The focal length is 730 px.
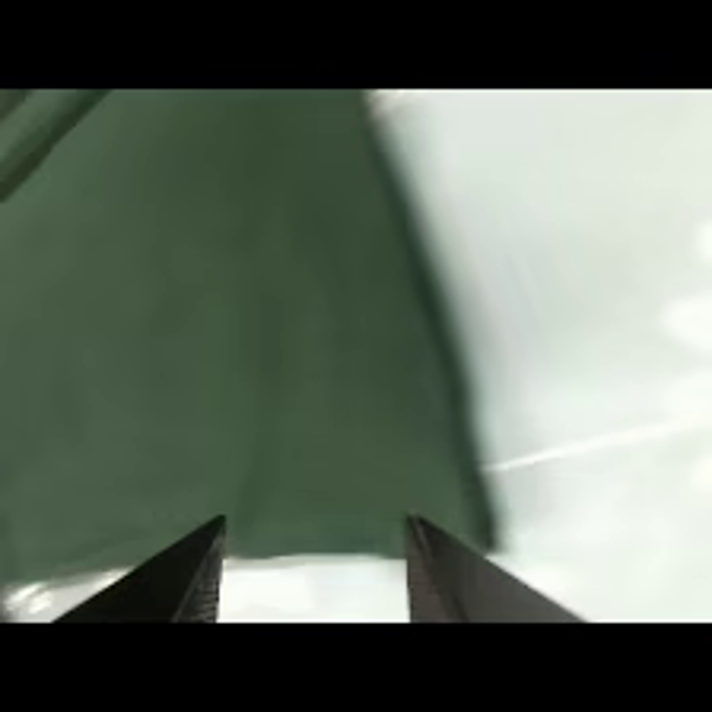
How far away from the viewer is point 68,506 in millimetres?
423

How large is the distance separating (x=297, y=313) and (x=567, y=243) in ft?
0.34

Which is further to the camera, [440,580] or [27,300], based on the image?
[27,300]

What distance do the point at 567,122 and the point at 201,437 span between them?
0.20 m

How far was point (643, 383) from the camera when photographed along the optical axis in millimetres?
201

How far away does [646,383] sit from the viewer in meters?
0.20

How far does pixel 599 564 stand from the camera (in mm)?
226

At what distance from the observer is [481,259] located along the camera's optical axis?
0.22 meters

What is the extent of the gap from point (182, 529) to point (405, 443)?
0.15 m

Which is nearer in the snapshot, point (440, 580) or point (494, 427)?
point (440, 580)

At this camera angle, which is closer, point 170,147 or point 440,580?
point 440,580

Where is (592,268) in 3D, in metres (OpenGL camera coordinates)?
(0.078, 0.035, -0.201)

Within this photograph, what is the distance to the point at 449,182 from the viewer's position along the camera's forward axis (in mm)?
219

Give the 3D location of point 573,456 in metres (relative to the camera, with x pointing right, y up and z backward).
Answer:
(0.080, -0.018, -0.220)

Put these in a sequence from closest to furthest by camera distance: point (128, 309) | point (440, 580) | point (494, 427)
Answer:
point (440, 580) < point (494, 427) < point (128, 309)

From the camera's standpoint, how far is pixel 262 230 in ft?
0.89

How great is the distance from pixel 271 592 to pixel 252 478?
0.185 feet

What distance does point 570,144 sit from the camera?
0.639 feet

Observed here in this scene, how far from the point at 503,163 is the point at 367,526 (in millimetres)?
142

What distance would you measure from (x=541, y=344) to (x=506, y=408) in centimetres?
2.4

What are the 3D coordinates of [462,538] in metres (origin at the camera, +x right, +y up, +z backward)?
(0.054, -0.050, -0.255)

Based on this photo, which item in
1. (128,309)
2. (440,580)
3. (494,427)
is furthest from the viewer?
(128,309)

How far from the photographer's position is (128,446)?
366mm
